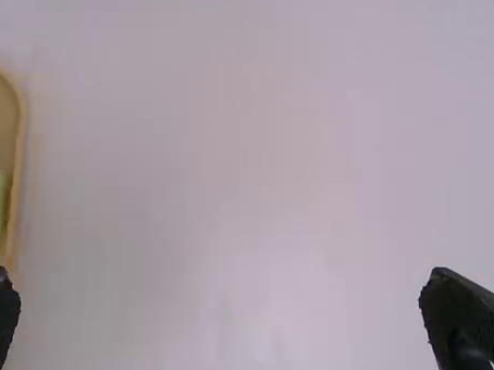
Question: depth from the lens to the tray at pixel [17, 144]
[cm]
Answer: 23.7 centimeters

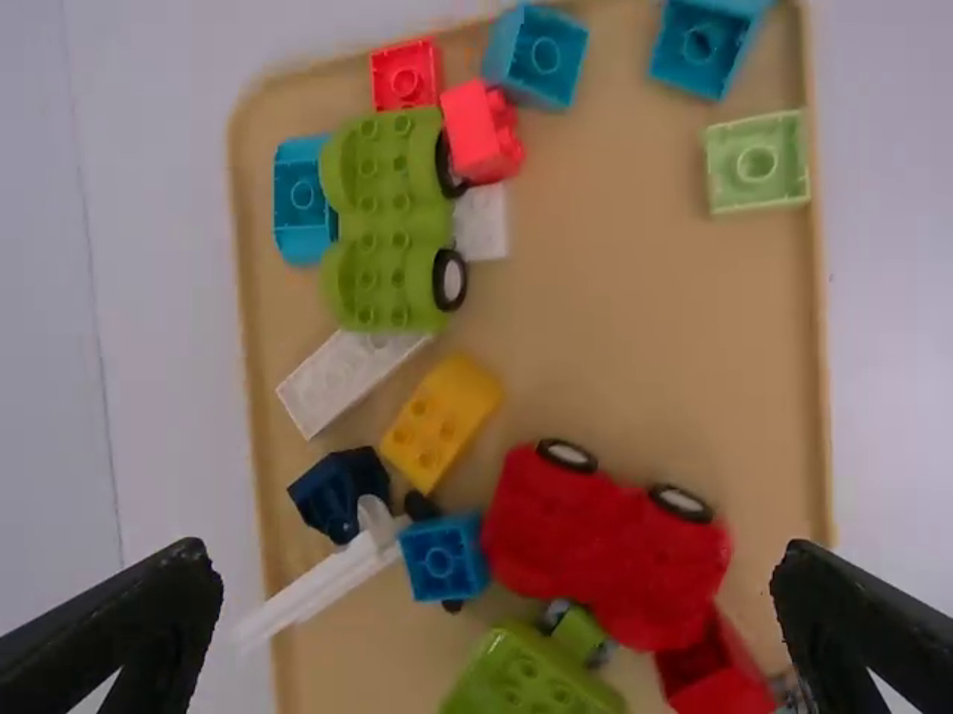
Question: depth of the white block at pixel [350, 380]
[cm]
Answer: 27.8 centimeters

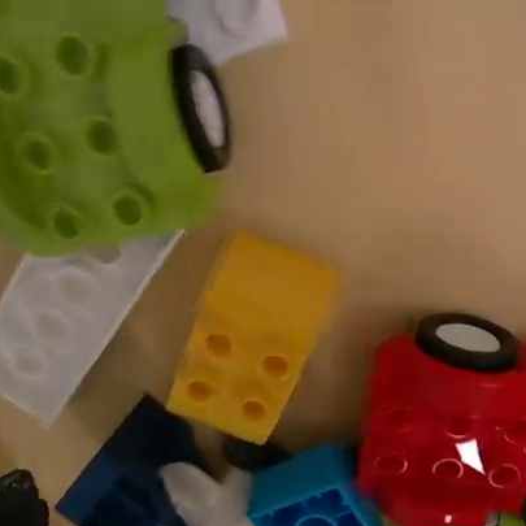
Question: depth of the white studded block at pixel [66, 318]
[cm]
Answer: 15.0 centimeters

